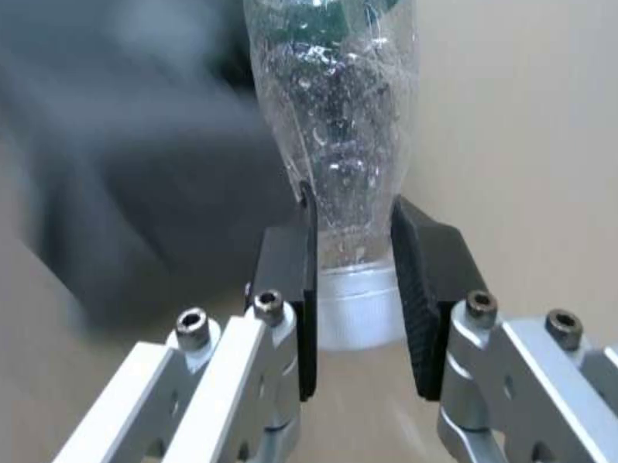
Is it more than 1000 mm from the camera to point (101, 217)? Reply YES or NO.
NO.
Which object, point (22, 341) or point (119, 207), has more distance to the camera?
Point (22, 341).
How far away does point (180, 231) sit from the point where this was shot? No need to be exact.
About 617 mm.
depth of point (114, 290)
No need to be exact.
About 580 mm.
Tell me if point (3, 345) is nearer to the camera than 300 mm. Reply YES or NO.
NO.
